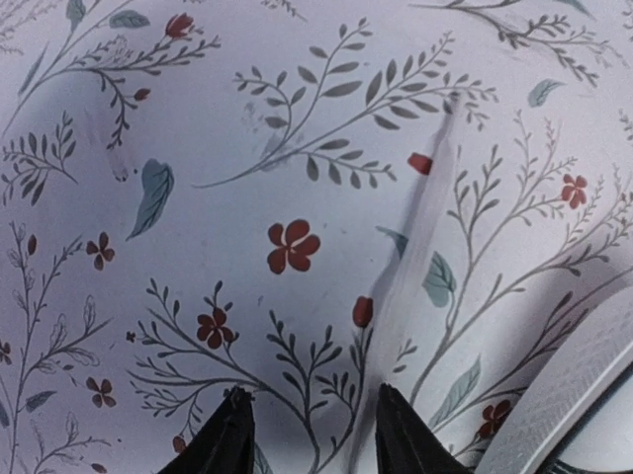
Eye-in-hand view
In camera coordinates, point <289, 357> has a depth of 10.0 centimetres.
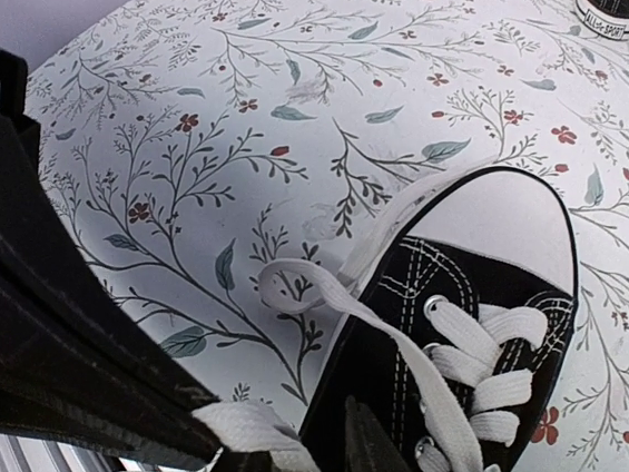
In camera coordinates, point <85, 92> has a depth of 31.5 centimetres.
